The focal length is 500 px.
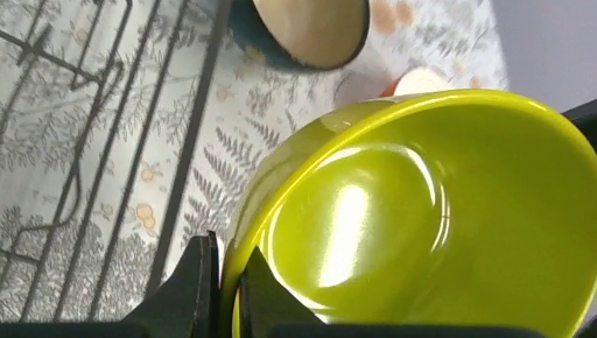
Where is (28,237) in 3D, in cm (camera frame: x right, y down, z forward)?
(-15.1, 3.8, 26.3)

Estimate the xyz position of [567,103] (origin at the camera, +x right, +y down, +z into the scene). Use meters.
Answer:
(0.356, -0.088, 0.717)

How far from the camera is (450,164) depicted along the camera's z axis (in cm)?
17.3

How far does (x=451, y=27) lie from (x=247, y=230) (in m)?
0.572

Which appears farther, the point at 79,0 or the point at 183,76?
the point at 183,76

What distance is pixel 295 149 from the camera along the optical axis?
0.394 ft

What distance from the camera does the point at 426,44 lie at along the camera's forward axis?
1.880ft

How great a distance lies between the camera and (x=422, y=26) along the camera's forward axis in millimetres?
574

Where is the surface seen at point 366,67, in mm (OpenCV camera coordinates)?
(64, -98, 496)

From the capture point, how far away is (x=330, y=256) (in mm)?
171

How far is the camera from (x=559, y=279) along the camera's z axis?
0.534 ft

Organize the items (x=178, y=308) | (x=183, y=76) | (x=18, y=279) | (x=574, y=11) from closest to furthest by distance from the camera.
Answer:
(x=178, y=308) → (x=18, y=279) → (x=183, y=76) → (x=574, y=11)

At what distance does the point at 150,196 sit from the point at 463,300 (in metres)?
0.209

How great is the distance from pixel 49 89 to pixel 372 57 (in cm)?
31.7

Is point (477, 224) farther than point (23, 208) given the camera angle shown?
No

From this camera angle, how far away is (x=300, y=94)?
42.7 cm

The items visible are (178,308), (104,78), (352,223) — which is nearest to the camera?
(178,308)

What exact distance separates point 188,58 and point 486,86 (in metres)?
0.432

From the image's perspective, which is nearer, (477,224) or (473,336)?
(473,336)

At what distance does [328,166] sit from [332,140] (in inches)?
2.07

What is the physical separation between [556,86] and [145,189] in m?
0.615

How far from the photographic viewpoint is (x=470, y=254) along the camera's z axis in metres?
0.179

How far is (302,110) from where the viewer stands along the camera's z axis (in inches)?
16.81
